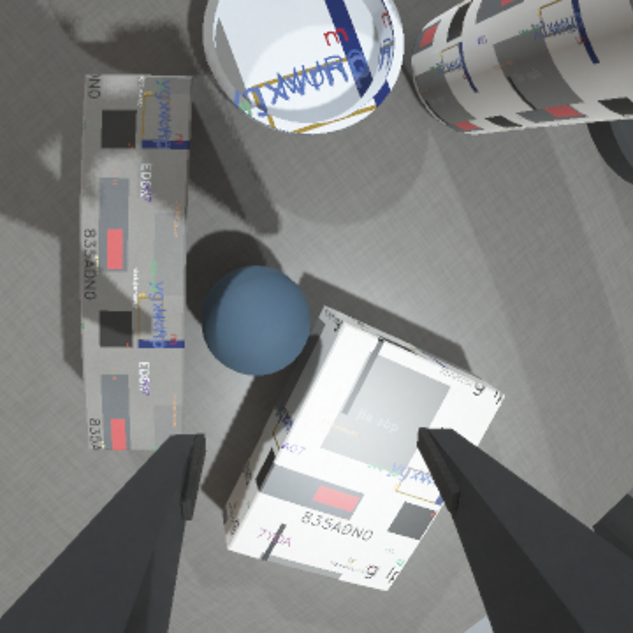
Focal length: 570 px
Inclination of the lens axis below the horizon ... 71°
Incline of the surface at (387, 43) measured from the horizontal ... 81°
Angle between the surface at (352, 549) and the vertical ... 90°
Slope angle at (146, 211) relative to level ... 0°
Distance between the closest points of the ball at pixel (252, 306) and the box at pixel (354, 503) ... 0.3 in
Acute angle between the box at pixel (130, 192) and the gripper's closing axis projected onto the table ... 86°
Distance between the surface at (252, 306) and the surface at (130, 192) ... 2.1 in
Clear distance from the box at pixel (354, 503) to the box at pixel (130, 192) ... 1.4 in
